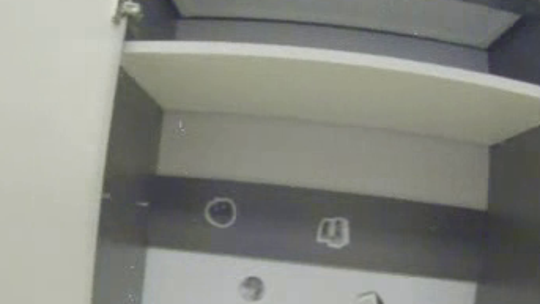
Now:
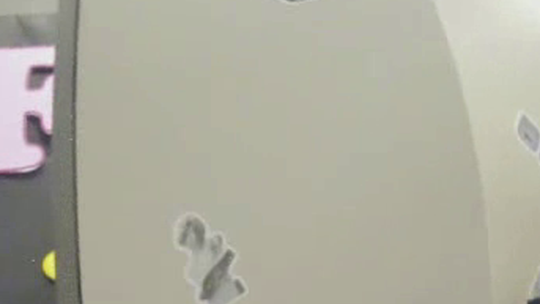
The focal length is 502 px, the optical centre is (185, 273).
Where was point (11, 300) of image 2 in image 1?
hidden
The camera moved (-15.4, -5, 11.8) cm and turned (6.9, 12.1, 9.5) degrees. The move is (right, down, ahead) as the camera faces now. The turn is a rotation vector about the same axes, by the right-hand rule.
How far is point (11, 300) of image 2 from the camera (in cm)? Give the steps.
Same point in image 1: hidden, so can't triangulate
Depth ≈ 80.4 cm
